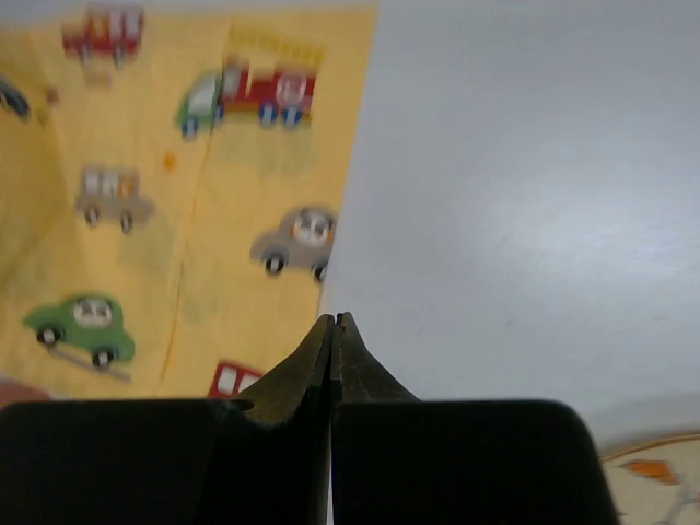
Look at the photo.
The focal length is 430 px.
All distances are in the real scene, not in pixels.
As the crow flies, the point at x=351, y=228 to the point at x=81, y=339 is 26.5 centimeters.
Measured from the camera, the closer of the point at x=130, y=50 and the point at x=303, y=86 is the point at x=303, y=86.
In this image, the depth of the point at x=401, y=159 is roughly 31.6 centimeters.
The straight-line distance between the point at x=240, y=382 and the point at x=401, y=159 is 20.9 centimeters.
A straight line from the point at x=330, y=83 to the point at x=130, y=50 would be 21.4 centimeters long.
